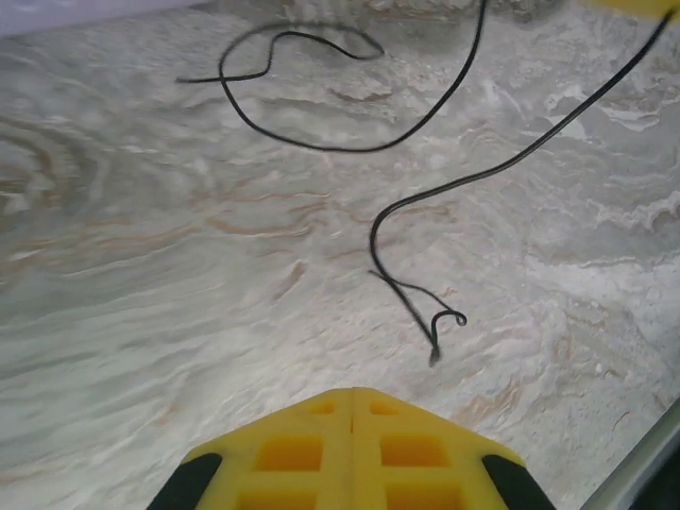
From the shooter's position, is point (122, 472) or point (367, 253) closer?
point (122, 472)

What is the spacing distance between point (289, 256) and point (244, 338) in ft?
0.150

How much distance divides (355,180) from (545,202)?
13.6 centimetres

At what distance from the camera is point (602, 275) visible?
282mm

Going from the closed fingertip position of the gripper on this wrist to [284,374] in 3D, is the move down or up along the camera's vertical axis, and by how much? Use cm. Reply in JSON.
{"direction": "down", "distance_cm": 2.2}

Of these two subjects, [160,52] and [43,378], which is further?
[160,52]

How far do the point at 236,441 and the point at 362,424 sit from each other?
21 mm

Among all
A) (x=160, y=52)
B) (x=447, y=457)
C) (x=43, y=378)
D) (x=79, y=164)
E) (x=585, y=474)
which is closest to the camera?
(x=447, y=457)

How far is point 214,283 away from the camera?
197mm

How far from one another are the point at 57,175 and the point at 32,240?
0.031 metres

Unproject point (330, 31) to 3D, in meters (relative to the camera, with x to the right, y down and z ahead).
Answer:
(-0.009, -0.134, 0.248)

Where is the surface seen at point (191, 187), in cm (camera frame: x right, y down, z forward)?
(-7.5, -3.3, 20.3)

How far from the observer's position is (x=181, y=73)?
0.212m

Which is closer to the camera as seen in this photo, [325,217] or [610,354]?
[325,217]

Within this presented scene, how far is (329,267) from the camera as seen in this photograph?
0.715 feet

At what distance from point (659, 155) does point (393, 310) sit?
0.271 meters

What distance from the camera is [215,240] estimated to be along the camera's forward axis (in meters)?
0.201

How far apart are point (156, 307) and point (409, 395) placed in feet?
0.435

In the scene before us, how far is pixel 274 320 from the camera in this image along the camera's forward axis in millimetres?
203

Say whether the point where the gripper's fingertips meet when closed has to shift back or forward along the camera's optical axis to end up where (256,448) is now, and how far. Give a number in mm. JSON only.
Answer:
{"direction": "back", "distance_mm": 26}

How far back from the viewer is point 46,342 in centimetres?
17.0

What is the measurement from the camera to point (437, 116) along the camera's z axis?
0.262m

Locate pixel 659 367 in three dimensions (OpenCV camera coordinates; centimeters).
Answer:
(21.5, 7.6, 28.3)

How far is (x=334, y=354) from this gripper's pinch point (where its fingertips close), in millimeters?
118

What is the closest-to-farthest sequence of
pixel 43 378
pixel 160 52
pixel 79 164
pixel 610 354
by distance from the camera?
pixel 43 378
pixel 79 164
pixel 160 52
pixel 610 354

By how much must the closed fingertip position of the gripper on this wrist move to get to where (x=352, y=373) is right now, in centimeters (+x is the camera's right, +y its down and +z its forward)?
(0.2, 2.4, 11.8)

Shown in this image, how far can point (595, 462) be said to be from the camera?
24.9 centimetres
